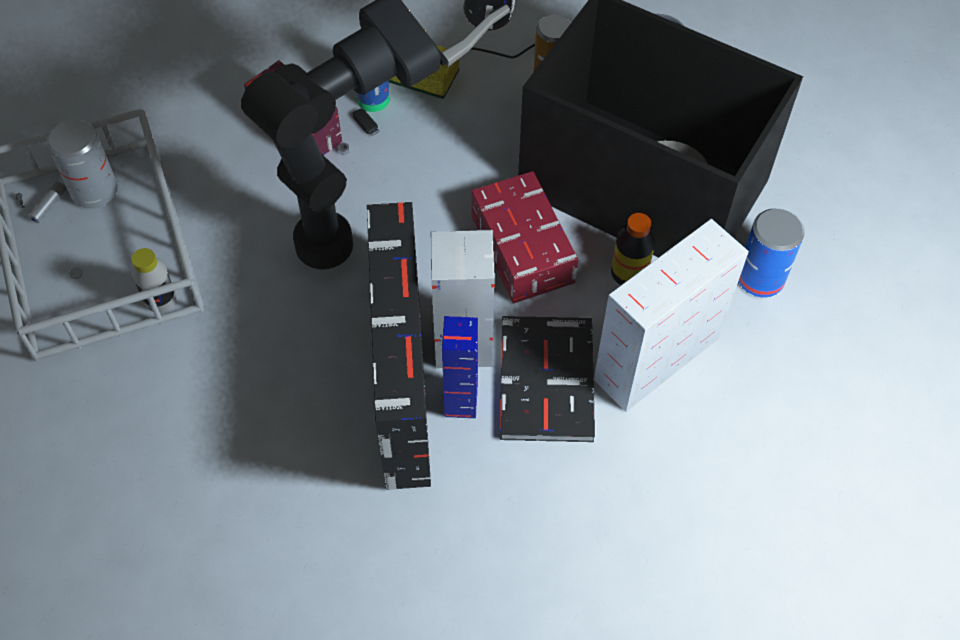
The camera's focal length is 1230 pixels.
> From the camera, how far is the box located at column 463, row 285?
143 centimeters
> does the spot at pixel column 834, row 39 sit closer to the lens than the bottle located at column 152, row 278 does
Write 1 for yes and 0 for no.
0
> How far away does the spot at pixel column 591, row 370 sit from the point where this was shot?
159 centimeters
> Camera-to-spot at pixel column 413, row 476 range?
149 centimeters
